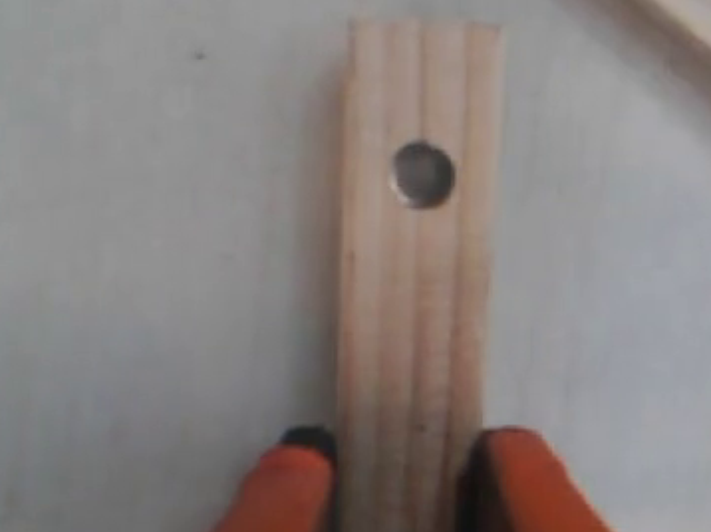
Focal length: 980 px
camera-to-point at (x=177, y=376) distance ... 13.1 cm
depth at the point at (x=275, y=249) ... 12.8 cm
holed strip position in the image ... (x=420, y=322)
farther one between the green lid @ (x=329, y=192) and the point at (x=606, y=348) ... not in the image
